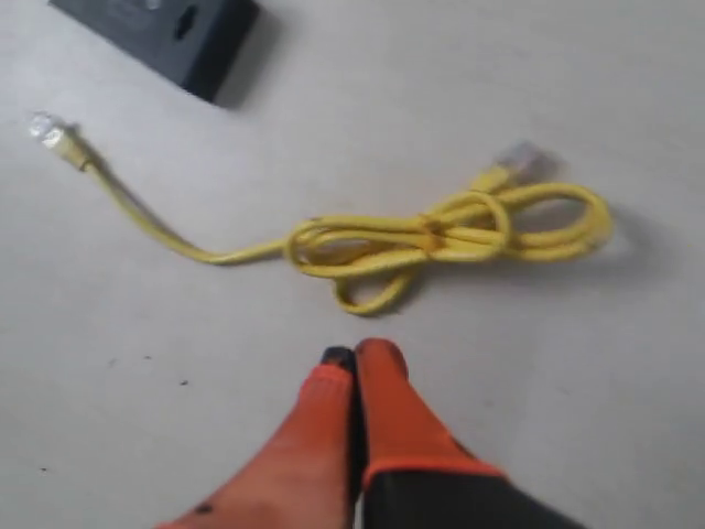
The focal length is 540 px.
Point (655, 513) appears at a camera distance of 8.3 inches.
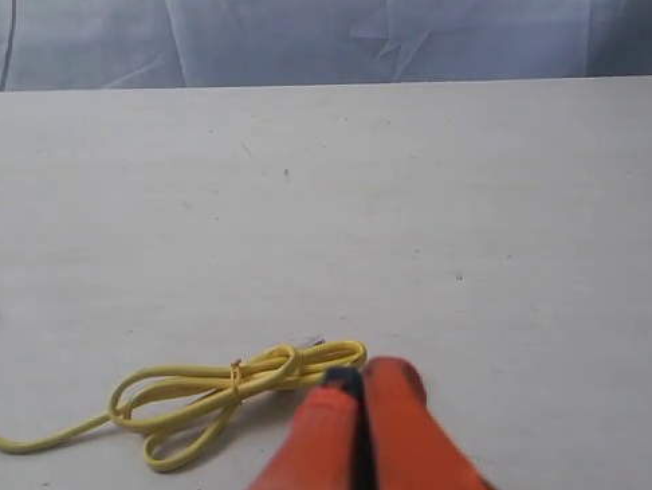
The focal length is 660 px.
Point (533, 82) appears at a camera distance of 25.3 inches.
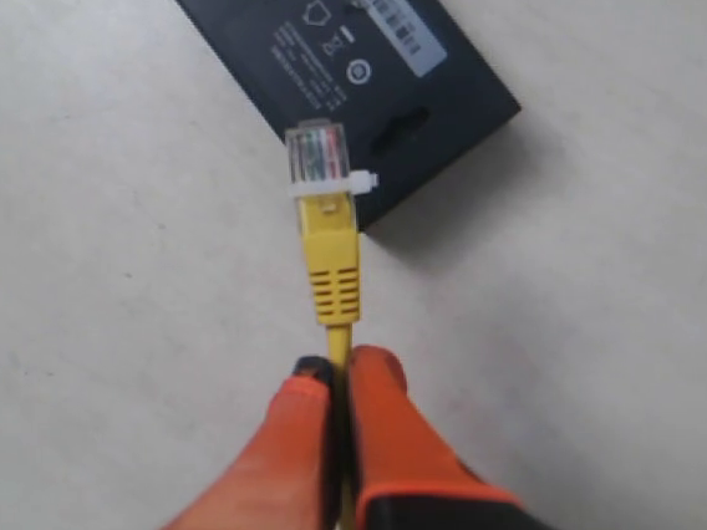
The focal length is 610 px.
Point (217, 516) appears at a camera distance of 2.7 inches.
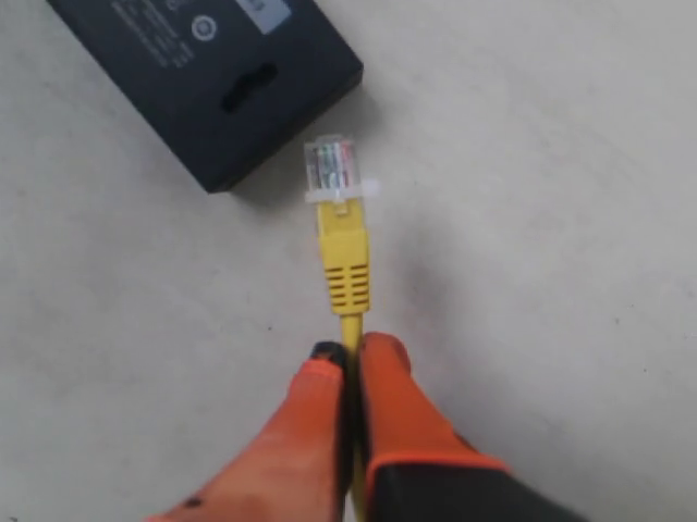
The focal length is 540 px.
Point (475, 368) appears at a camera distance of 6.7 inches.
